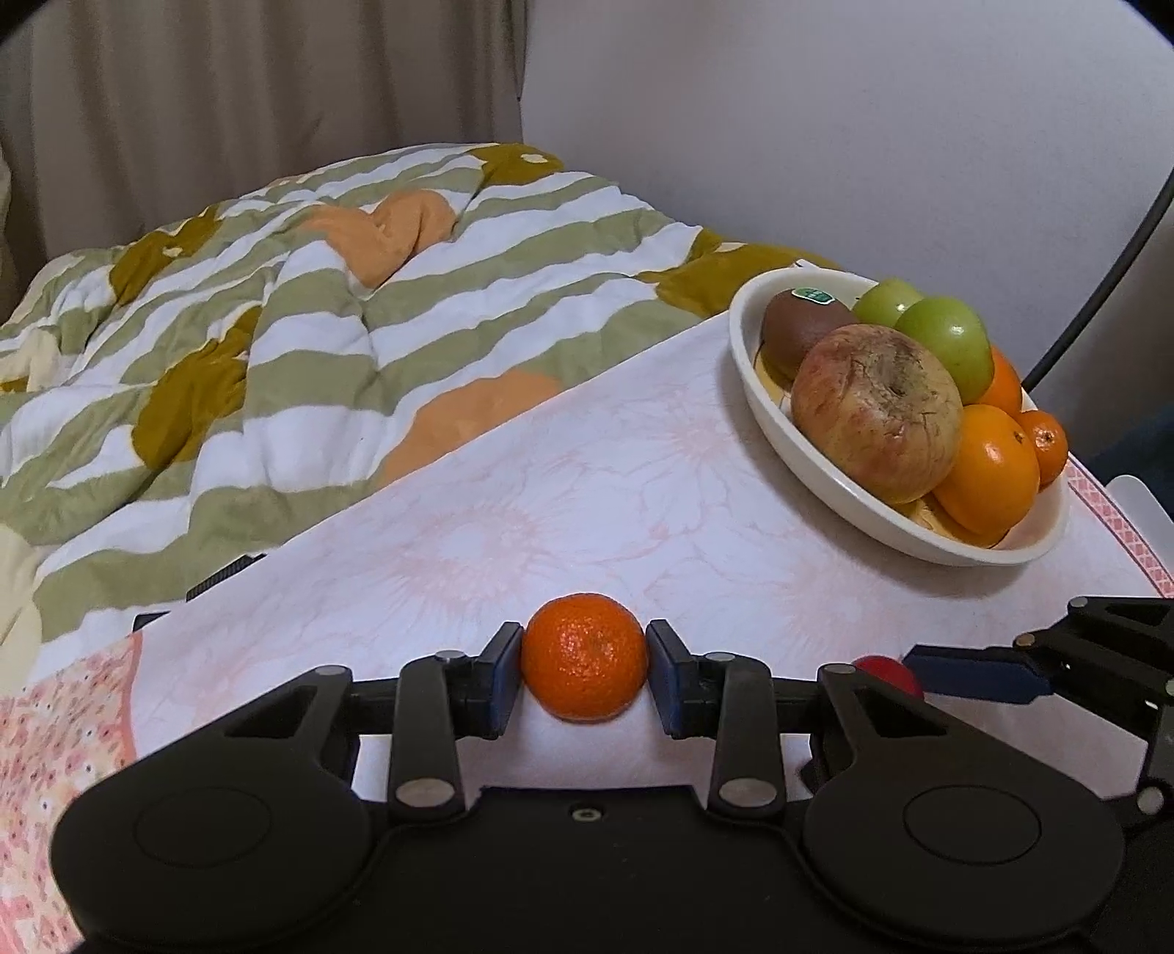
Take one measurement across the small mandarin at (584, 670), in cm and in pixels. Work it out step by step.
Real size ≈ 3.5 cm
Edges: (584, 593), (584, 723)
Size in pixels = 723 - 593 = 130 px
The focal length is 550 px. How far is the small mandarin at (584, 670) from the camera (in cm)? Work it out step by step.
Distance from the camera = focal length · real size / size in pixels = 550 · 3.5 / 130 = 14.8 cm
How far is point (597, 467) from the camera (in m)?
0.215
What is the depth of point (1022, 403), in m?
0.240
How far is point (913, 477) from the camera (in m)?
0.171
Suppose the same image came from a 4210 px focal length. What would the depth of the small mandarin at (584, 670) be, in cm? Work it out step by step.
Distance from the camera = focal length · real size / size in pixels = 4210 · 3.5 / 130 = 113.3 cm
